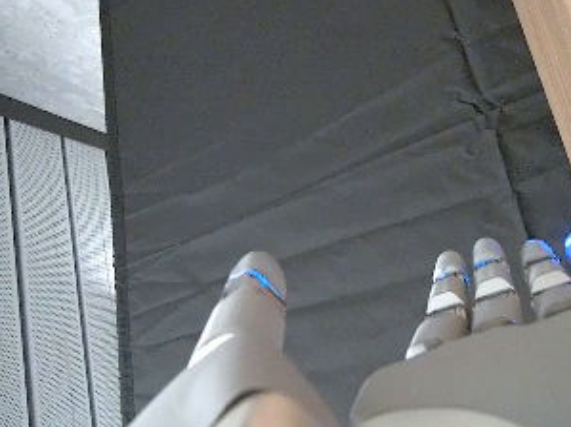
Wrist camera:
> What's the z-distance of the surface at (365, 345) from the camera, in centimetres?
Around 64.9 centimeters.
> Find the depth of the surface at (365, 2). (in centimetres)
It's about 71.7 centimeters away.
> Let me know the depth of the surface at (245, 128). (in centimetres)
Somewhere near 83.8 centimeters.
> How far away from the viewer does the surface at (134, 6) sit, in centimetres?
The depth is 109.2 centimeters.
